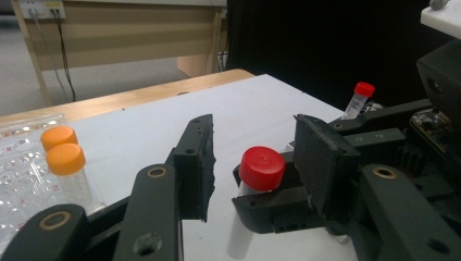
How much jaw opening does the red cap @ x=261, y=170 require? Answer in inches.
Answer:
About 0.8 inches.
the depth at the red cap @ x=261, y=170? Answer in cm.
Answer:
Around 11.3 centimetres.
